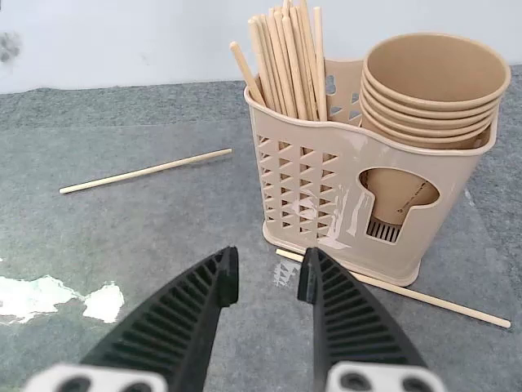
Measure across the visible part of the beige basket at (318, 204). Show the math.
True size ≈ 13.7 cm
Edges: (252, 126), (451, 206)
Size in the image = √((451 − 252)² + (206 − 126)²) = 214 px
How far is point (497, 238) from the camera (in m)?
0.34
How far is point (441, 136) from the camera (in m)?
0.19
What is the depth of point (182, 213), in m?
0.37
